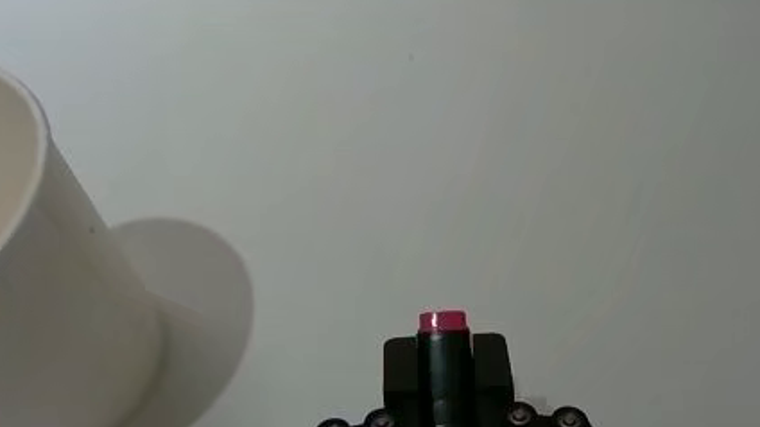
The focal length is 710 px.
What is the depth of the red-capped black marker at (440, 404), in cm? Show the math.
Physical size ≈ 1.2 cm
Opposite edges: (420, 406), (473, 403)
Size in pixels = sqrt((473 - 420)^2 + (406 - 403)^2) = 53 px
Distance = focal length * physical size / size in pixels = 710 * 1.2 / 53 = 16.1 cm
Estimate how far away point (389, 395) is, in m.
0.152
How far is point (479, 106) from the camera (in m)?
0.316
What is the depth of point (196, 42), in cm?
35.4
